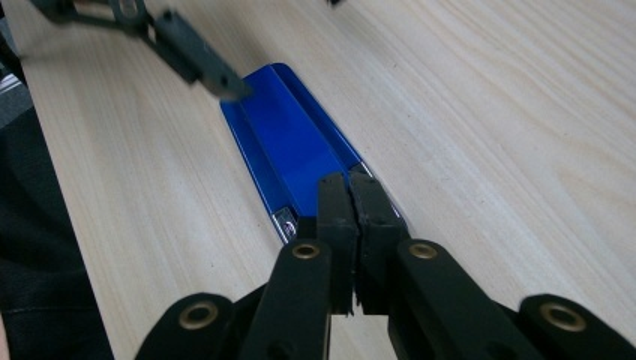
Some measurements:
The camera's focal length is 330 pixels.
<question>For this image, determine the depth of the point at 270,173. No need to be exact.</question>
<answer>~17cm</answer>
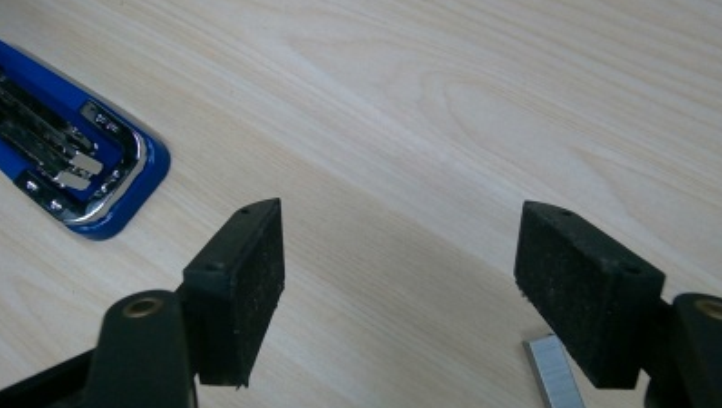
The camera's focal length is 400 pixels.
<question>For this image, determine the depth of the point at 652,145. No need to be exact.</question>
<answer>~18cm</answer>
